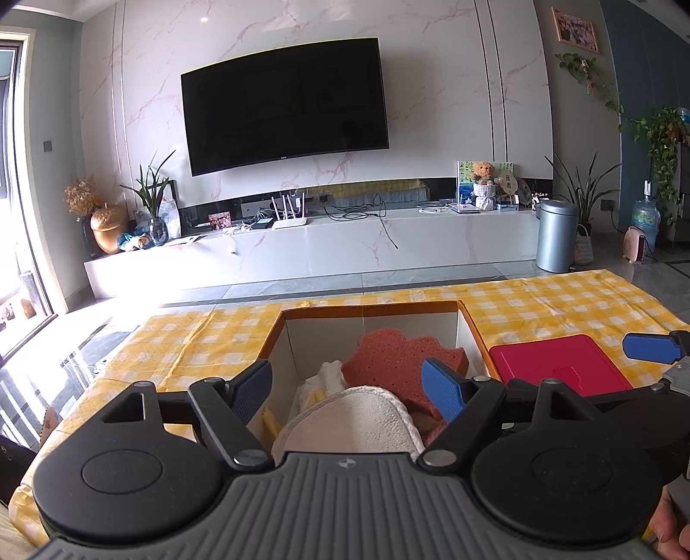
What's the depth of the surface at (416, 280) in this frame? Round it. Tell me briefly. Answer: Approximately 1.7 m.
I want the one farther from the camera, the surface at (143, 245) or the surface at (431, 326). Answer in a sentence. Answer: The surface at (143, 245) lies farther out.
Which of the two, the surface at (478, 161) or the surface at (296, 48), is further from the camera? Answer in a sentence. Answer: The surface at (478, 161) sits farther back.
Who's closer to the camera, the surface at (294, 359) or the surface at (326, 76)? Answer in a sentence. Answer: It looks like the surface at (294, 359) is nearer.
Estimate how far the surface at (416, 280) lies from the surface at (294, 359) in the physical scene. Round it. Tell me briefly. Answer: Looks like 1.4 m.
